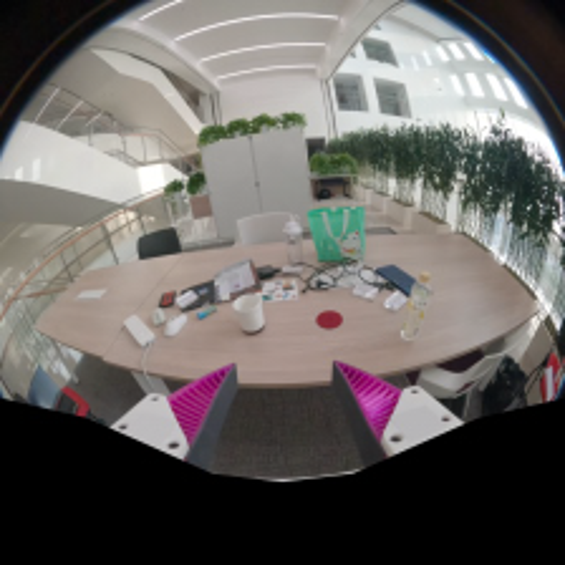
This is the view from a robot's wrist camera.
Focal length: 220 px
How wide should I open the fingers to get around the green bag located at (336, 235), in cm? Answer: 25.3 centimetres.
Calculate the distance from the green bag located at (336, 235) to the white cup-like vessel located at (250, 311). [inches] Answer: 22.3 inches.
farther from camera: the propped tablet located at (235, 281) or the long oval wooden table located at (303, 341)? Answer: The propped tablet.
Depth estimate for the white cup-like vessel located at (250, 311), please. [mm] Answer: 662 millimetres.
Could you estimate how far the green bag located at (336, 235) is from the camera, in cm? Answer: 99.2 centimetres.
